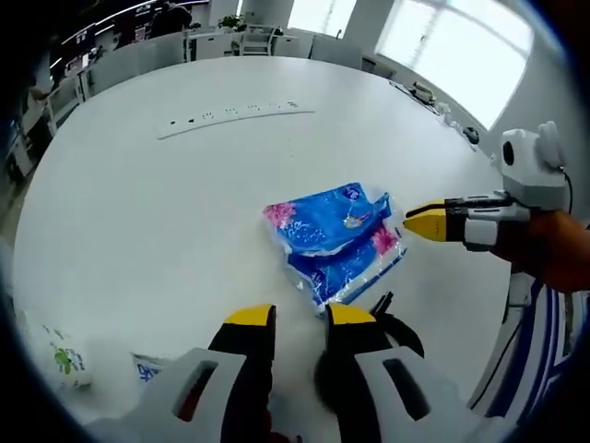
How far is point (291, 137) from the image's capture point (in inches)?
10.62

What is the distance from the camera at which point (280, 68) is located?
0.510m

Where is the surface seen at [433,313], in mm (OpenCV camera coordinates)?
(152, 107, 165)

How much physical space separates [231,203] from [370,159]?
0.222m

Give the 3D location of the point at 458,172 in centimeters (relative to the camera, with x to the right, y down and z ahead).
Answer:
(45.4, -13.6, 41.1)

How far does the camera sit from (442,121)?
805 millimetres

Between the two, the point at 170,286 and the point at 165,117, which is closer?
the point at 170,286

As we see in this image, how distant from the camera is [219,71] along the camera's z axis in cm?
41.7

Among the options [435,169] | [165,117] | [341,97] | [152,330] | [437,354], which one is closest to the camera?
[152,330]

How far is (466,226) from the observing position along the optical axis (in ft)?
0.388

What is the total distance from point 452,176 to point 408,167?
19.0cm

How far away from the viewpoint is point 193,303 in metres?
0.126

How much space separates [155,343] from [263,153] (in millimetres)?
238

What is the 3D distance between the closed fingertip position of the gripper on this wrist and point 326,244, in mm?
51

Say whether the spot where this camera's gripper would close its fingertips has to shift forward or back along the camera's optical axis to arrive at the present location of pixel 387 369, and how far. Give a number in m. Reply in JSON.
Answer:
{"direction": "back", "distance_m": 0.071}

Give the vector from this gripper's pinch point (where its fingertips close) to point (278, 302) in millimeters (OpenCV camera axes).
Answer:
(-15, 15, 21)

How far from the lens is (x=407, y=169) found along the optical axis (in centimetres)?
30.9

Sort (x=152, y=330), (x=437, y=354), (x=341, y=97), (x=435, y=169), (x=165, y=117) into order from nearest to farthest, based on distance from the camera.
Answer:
(x=152, y=330) → (x=437, y=354) → (x=165, y=117) → (x=435, y=169) → (x=341, y=97)

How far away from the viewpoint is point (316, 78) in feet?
1.659

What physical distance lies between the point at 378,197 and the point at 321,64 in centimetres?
86.9

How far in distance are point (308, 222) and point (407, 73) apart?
256.0 cm

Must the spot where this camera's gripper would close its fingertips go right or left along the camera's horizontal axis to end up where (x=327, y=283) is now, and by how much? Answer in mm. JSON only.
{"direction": "right", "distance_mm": 25}

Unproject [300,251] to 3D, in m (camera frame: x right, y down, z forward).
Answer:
(0.000, 0.023, 0.138)

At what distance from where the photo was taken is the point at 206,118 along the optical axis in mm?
258

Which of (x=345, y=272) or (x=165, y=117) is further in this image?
(x=165, y=117)

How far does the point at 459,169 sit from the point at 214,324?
0.671m
